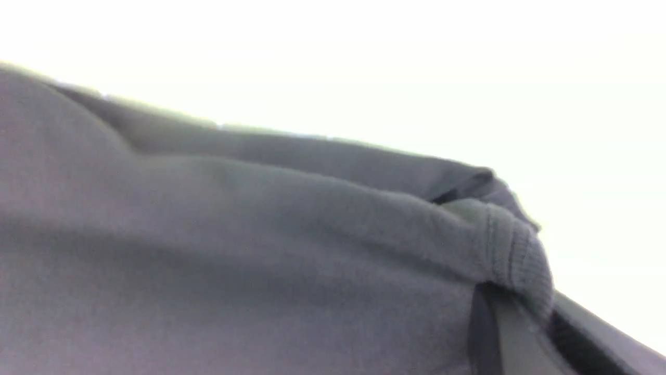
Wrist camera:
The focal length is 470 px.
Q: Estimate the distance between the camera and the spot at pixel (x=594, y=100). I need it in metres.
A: Approx. 0.190m.
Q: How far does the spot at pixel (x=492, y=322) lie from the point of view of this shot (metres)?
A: Approx. 0.092m.
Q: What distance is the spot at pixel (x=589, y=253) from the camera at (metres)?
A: Approx. 0.200m.
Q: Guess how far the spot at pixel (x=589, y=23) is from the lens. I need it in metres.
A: Approx. 0.185m.
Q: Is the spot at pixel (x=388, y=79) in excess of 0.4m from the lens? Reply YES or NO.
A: NO.
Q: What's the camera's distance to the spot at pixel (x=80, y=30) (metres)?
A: Approx. 0.193m.
